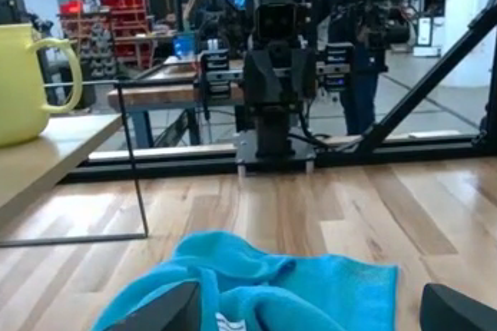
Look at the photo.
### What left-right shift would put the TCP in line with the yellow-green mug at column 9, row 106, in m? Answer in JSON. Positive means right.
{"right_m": -0.225}

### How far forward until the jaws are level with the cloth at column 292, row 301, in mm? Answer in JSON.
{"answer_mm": 176}

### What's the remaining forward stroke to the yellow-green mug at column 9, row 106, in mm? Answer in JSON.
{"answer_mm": 279}

